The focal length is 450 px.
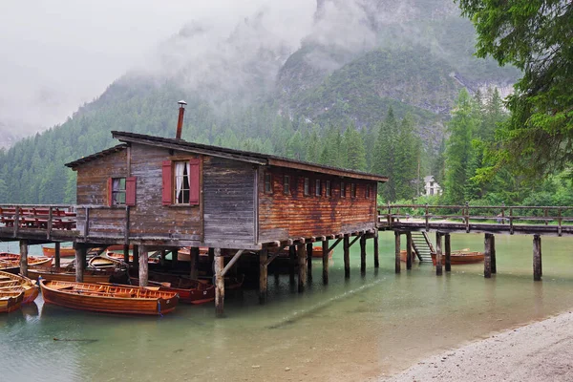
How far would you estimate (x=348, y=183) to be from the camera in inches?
1025

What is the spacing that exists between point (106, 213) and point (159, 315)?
5.86m

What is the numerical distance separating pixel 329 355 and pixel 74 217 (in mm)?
16662

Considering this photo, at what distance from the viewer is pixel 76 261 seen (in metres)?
22.1

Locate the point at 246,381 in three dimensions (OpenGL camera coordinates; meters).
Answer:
(-1.03, -4.96, -11.66)

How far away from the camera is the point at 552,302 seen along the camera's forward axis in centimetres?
2048

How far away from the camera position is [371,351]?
1397cm

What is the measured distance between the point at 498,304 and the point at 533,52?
13.1 meters

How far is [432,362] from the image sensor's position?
482 inches

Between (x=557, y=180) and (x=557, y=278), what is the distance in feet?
135

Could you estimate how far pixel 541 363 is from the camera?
11219 millimetres

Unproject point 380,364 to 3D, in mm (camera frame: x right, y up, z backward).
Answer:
(2697, -4970, -12828)

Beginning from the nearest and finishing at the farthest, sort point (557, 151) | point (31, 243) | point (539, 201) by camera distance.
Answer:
point (557, 151), point (31, 243), point (539, 201)

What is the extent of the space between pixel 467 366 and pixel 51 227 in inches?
800

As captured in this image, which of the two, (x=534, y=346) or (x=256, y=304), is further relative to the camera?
(x=256, y=304)

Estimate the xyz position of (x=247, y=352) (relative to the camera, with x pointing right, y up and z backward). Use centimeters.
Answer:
(-121, -505, -1395)

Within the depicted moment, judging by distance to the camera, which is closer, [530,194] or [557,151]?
[557,151]

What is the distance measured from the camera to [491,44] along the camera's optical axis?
10953 mm

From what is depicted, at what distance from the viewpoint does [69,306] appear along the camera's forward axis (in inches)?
766

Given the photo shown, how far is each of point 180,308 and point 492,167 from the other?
14.1 metres

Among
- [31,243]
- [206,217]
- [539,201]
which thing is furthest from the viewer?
[539,201]

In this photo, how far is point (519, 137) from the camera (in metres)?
10.9

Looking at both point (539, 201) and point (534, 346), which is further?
point (539, 201)
